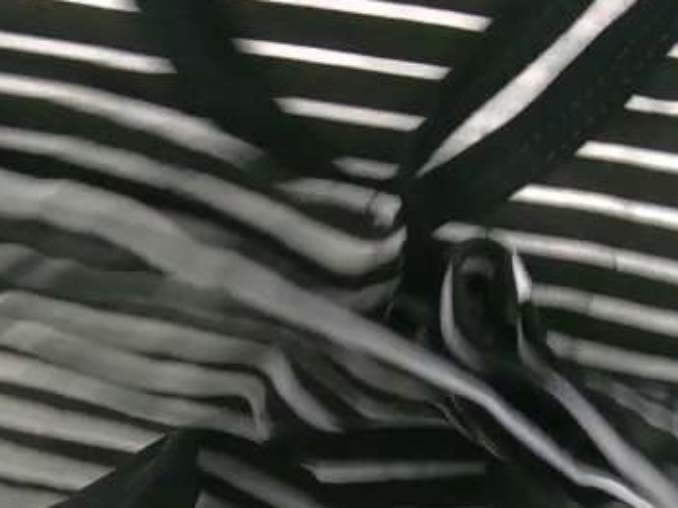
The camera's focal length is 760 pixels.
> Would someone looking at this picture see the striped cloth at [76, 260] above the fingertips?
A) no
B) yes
B
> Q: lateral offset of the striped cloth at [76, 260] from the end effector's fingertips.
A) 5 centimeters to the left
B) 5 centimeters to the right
A
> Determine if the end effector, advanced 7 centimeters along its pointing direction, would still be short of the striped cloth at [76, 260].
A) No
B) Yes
A
